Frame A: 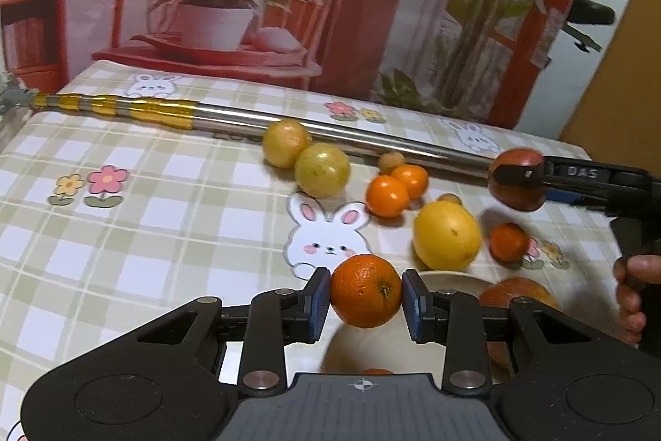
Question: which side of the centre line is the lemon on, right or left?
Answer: right

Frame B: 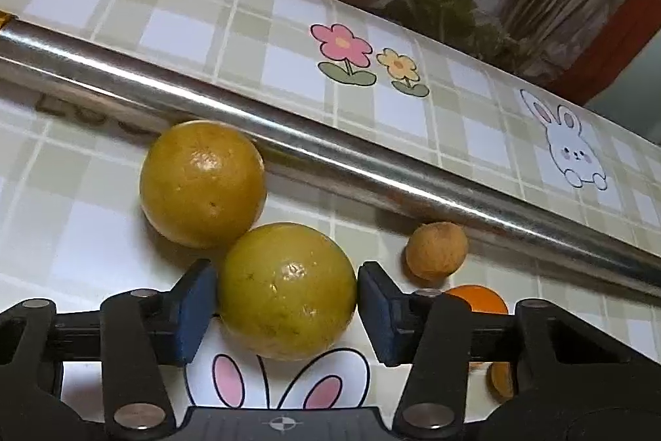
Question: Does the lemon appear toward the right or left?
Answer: left

